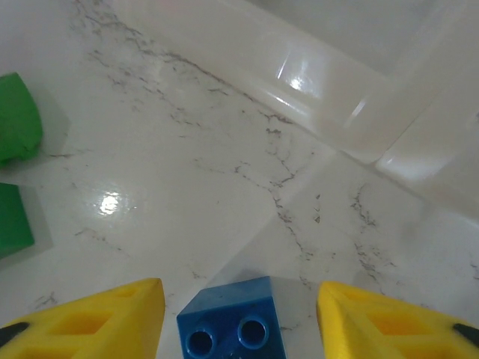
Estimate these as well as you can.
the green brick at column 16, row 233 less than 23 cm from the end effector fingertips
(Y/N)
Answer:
Y
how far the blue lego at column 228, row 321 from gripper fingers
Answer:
0.9 cm
